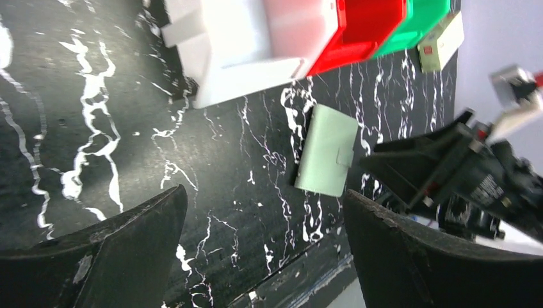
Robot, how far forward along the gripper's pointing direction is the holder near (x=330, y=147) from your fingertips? 15.0cm
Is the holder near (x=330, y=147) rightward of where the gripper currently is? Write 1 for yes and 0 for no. 1
